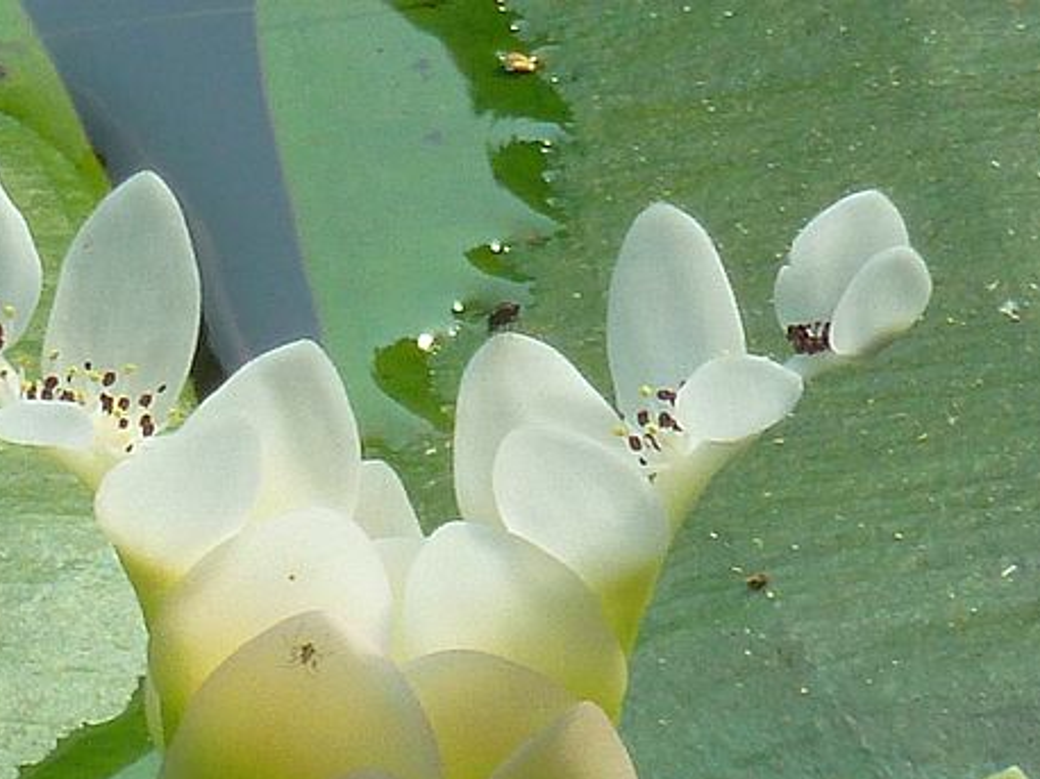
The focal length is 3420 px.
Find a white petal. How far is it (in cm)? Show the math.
Location: (266, 596)
Opposite edges: (148, 655), (373, 546)
Size in the image = sqrt((373 - 148)**2 + (655 - 546)**2) = 250 px
Actual size ~ 1.2 cm
Distance = focal length * actual size / size in the image = 3420 * 1.2 / 250 = 16.4 cm
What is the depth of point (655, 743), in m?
0.19
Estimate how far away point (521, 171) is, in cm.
21.6
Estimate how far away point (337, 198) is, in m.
0.22
